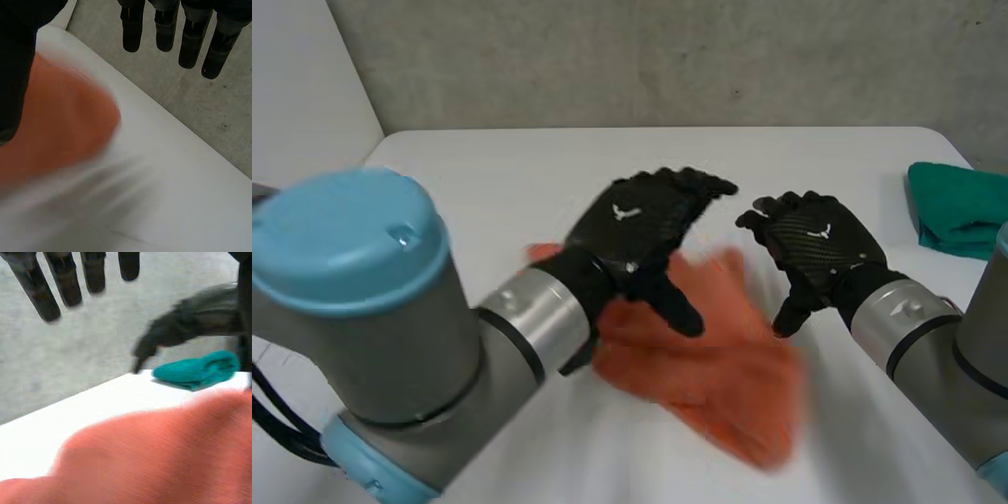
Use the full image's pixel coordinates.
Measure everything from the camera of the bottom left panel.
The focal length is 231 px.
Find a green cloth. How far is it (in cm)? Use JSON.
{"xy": [196, 369], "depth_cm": 60.0}
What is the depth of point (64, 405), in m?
0.695
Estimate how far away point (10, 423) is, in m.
0.629
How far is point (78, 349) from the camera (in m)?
0.797
